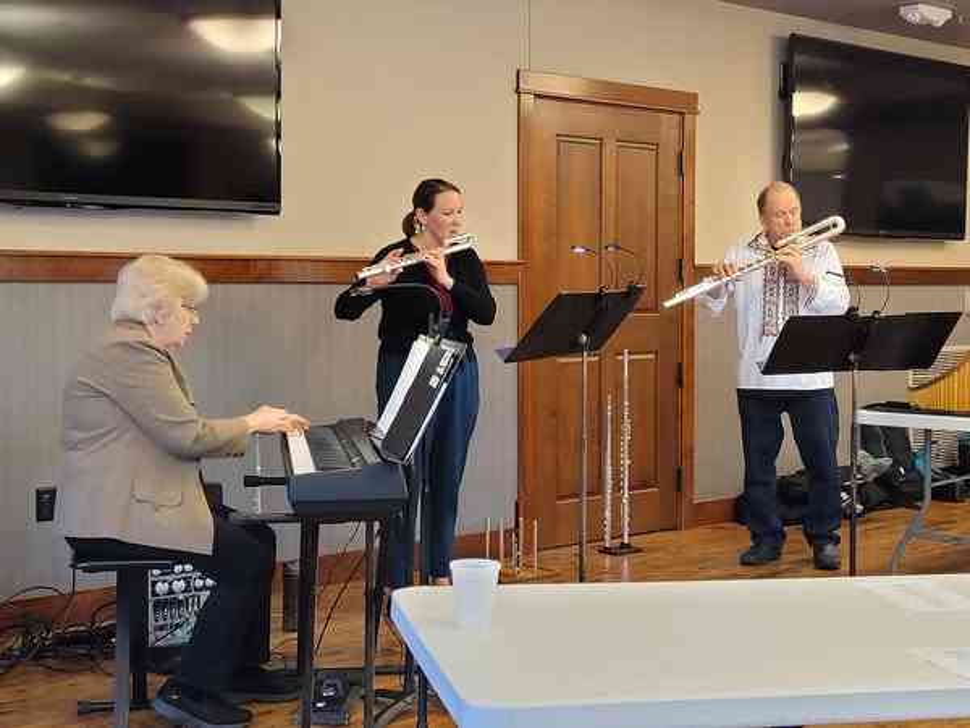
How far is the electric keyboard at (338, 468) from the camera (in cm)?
250.2
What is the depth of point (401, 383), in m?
2.576
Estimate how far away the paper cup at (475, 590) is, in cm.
146.4
